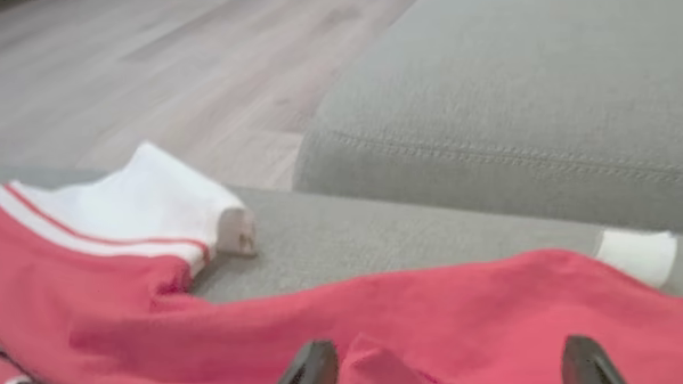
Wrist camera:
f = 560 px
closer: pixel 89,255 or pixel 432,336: Pixel 432,336.
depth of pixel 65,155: 126.5 cm.
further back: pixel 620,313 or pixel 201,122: Pixel 201,122.
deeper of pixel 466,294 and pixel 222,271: Pixel 222,271.
